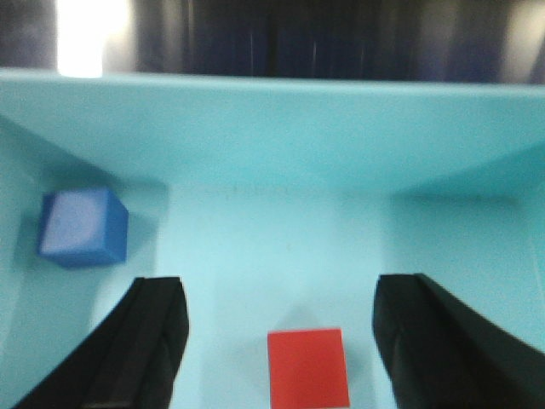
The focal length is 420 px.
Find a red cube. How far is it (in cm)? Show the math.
Position in the image: (307, 362)
Opposite edges: (270, 371), (345, 367)
Span in the image = sqrt((345 - 270)^2 + (371 - 367)^2) = 75 px
True span ≈ 3.4 cm
Depth = focal length * true span / span in the image = 420 * 3.4 / 75 = 19.0 cm
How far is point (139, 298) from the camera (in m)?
0.10
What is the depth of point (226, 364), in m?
0.23
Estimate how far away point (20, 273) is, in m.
0.24
